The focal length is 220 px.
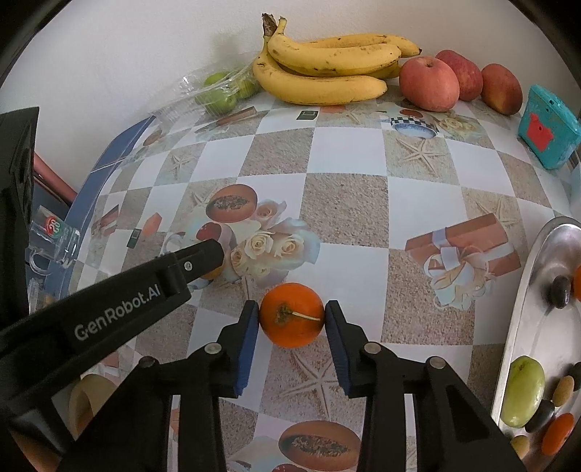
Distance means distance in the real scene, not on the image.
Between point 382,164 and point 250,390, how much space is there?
19.5 cm

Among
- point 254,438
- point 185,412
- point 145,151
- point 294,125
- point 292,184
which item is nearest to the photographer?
point 185,412

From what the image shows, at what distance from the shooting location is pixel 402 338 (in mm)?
114

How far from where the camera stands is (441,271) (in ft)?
0.397

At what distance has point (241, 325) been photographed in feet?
0.310

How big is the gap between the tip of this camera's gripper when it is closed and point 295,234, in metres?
0.056

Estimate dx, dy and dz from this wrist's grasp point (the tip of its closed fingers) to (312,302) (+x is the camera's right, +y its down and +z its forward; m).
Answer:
(0.011, -0.009, -0.016)

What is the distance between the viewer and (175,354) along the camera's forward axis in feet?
0.478

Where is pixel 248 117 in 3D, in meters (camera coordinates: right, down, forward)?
(-0.051, -0.167, 0.242)

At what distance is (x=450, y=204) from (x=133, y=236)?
0.317 meters

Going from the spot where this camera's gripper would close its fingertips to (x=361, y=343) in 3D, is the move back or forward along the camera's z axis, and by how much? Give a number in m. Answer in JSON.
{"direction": "back", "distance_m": 0.047}

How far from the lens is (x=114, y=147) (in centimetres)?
41.0

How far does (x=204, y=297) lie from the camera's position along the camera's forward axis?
16.0 centimetres

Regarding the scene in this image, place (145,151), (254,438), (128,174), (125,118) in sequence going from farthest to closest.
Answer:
(125,118) > (145,151) > (128,174) > (254,438)

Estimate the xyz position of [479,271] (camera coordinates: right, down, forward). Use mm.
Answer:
(130, 15, 111)

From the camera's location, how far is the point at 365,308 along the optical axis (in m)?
0.128

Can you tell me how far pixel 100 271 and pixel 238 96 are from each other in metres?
0.302

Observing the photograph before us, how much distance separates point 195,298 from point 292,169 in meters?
0.133

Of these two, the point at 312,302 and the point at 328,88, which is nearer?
the point at 312,302

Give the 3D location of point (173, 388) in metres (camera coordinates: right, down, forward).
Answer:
(-0.043, 0.051, 0.063)

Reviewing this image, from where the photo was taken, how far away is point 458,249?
0.122 m

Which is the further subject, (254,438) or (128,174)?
(128,174)

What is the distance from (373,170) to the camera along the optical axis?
0.162 m

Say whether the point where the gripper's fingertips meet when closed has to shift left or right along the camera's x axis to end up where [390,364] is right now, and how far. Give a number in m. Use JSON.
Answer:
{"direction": "right", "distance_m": 0.035}

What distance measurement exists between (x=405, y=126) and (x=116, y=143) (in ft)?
2.180

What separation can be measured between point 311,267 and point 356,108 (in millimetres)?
186
